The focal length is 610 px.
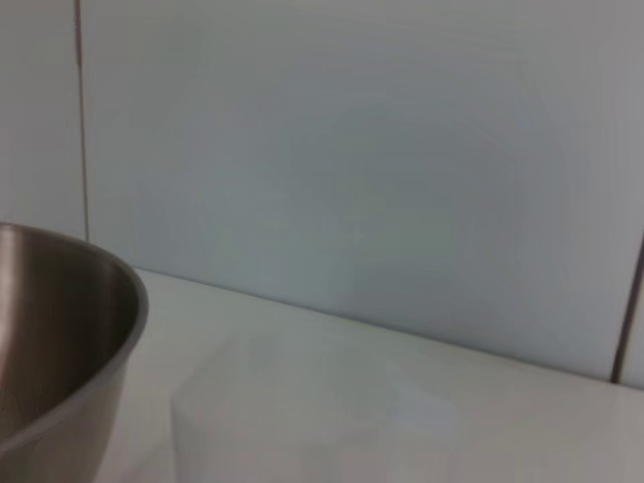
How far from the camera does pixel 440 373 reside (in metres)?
0.36

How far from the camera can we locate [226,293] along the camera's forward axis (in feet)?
1.44

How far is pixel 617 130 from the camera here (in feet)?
1.05

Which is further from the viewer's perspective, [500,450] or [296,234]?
[296,234]

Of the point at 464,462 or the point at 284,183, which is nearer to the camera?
the point at 464,462

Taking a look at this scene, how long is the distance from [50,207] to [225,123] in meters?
0.18

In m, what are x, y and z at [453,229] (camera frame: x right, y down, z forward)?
(0.075, -0.008, 0.366)

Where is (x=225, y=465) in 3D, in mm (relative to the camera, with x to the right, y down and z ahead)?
(-46, 99, 274)

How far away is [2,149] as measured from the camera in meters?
0.49

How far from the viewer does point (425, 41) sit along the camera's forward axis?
0.34 meters

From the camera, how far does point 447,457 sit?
292mm

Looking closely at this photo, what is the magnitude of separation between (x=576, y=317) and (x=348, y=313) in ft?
0.46

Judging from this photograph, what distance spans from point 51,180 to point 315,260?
0.22 m

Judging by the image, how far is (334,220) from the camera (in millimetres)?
393

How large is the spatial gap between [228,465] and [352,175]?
18.6cm

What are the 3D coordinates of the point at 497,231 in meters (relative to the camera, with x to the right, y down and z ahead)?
(0.099, -0.006, 0.358)

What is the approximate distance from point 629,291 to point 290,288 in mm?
209

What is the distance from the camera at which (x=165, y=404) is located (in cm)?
31.4

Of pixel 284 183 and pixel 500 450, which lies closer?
pixel 500 450

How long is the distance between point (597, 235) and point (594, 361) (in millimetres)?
77

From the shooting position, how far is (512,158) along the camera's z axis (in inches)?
13.47
